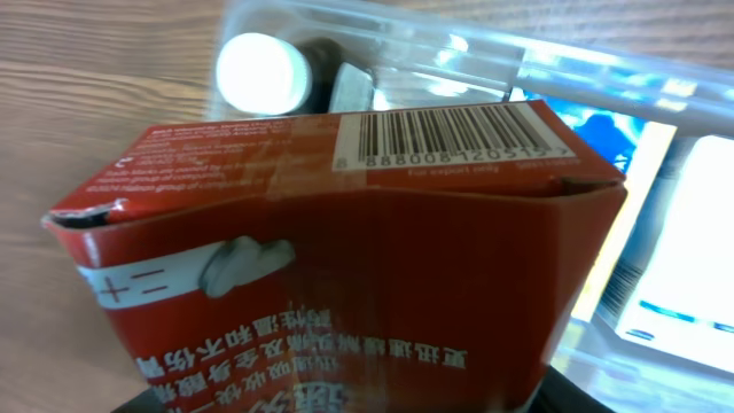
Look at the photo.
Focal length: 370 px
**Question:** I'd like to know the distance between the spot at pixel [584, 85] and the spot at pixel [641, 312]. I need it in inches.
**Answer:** They're about 5.1 inches apart.

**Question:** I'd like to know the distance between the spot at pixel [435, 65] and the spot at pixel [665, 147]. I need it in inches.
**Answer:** They're about 5.2 inches apart.

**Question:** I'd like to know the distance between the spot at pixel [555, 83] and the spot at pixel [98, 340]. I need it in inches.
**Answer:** They're about 17.5 inches apart.

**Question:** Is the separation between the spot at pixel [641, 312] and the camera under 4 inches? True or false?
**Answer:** False

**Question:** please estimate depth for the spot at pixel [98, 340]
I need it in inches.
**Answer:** 14.0 inches from the camera.

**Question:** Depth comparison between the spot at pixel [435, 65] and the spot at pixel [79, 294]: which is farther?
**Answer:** It would be the spot at pixel [79, 294].

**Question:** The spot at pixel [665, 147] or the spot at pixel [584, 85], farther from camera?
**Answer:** My answer is the spot at pixel [584, 85].

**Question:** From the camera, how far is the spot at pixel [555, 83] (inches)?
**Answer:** I'd estimate 8.7 inches.

